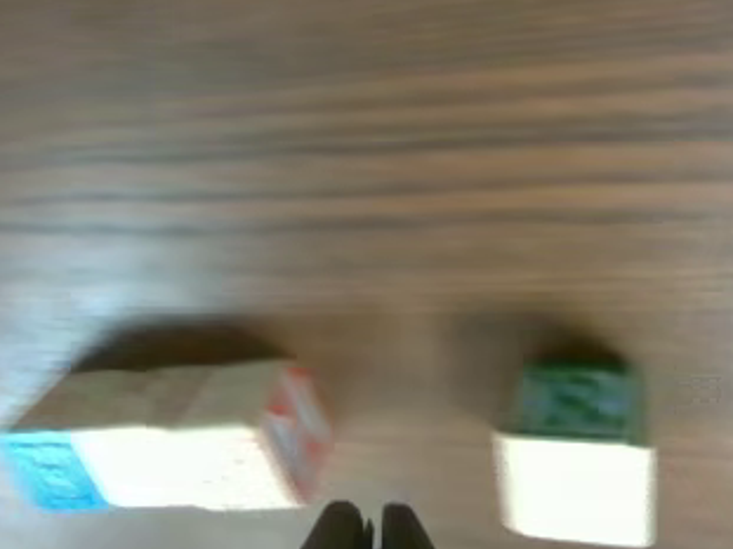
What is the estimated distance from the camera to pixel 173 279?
22.0 centimetres

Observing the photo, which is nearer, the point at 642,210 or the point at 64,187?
the point at 642,210

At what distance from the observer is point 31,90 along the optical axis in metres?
0.203

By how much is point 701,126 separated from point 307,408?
12.9cm

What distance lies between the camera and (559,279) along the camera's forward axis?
18.5cm

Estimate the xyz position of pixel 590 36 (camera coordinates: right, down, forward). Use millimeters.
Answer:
(46, -49, 156)

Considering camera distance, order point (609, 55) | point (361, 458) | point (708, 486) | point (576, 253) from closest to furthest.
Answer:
point (609, 55), point (576, 253), point (708, 486), point (361, 458)

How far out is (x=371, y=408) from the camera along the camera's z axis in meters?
0.222

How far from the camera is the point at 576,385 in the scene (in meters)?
0.186

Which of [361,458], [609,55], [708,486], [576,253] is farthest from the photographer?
[361,458]

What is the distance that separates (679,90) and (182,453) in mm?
154

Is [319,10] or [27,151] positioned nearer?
[319,10]

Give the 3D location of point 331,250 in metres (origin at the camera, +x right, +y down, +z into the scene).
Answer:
(-0.009, -0.006, 0.200)

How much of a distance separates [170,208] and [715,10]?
5.50 inches

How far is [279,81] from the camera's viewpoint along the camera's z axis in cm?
18.1

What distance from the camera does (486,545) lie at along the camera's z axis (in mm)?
237

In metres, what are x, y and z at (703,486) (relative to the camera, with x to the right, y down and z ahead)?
(0.089, 0.056, 0.202)

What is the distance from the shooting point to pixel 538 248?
183mm

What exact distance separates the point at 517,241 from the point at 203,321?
9.6 cm

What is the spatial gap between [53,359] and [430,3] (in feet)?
0.559

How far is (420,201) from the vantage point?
0.186 meters

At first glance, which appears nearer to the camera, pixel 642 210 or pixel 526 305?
pixel 642 210

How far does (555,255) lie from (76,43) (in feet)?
0.428
